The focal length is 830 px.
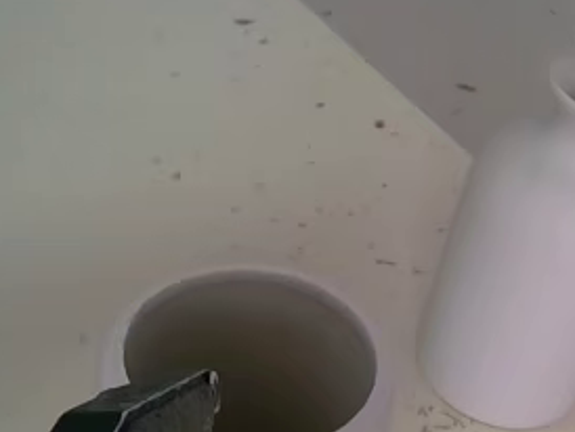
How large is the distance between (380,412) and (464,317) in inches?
6.03

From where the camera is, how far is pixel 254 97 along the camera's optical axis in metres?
0.532

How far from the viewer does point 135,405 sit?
83 millimetres

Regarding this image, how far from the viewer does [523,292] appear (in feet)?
0.971

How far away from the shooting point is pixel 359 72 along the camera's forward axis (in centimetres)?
58.0

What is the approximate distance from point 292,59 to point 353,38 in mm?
67

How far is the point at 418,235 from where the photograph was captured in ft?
1.457

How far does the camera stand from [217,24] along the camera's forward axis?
0.601 metres

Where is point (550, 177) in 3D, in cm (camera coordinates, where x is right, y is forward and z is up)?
(9.1, 28.1, 1.4)

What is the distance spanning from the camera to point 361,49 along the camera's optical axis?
2.003 feet

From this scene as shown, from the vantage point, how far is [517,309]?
0.301 m

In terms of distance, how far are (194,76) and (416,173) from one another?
0.154 meters

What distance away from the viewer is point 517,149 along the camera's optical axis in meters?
0.287

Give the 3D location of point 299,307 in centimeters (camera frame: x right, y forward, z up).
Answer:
(0.3, 19.8, -2.2)

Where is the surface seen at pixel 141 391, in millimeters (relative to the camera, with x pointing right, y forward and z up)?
(-16, 93, -19)

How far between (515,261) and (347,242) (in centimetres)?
14.9
